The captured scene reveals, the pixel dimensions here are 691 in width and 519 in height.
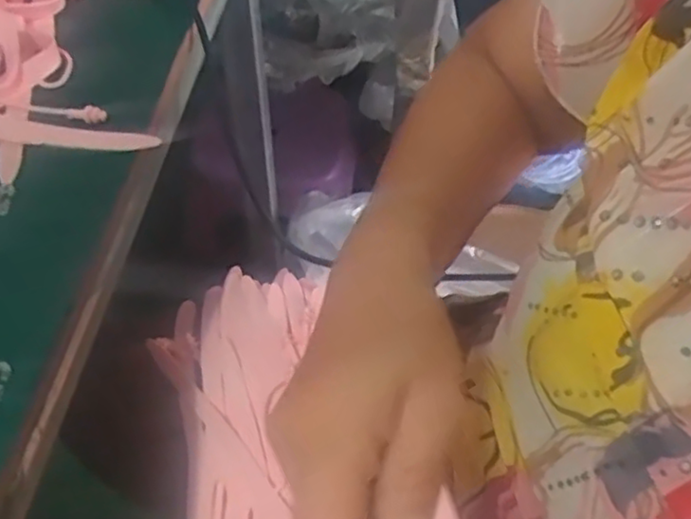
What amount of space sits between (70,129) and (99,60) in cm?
12.1

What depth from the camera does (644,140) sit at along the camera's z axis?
0.230 metres

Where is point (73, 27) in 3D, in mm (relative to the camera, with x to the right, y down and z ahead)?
(-192, -164, 475)

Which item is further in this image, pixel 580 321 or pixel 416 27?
pixel 416 27

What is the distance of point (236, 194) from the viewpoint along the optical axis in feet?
3.398

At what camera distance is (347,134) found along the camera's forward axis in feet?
3.473

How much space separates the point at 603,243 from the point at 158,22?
38.1cm

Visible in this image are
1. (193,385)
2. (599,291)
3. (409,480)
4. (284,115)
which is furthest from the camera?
(284,115)

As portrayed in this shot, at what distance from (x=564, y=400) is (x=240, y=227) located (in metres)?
0.879

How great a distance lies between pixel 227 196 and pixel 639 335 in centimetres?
87.3

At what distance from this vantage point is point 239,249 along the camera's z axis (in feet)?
3.613

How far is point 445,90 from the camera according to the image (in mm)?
347

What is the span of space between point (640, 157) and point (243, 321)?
0.299 m

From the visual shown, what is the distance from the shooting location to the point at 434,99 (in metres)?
0.344

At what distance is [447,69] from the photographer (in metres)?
0.349

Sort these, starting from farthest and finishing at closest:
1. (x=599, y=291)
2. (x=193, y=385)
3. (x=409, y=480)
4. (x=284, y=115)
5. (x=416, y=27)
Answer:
(x=284, y=115) > (x=416, y=27) > (x=193, y=385) > (x=599, y=291) > (x=409, y=480)

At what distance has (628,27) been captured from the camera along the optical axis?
0.265 m

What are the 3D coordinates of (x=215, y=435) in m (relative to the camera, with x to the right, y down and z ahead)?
(-0.085, 0.116, 0.435)

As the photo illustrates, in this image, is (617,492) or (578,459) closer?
(617,492)

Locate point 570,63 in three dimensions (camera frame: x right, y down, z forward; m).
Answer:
(0.096, -0.083, 0.292)

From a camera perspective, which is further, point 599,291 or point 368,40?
point 368,40

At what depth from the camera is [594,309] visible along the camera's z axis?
0.782 ft

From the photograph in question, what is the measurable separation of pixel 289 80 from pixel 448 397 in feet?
2.100
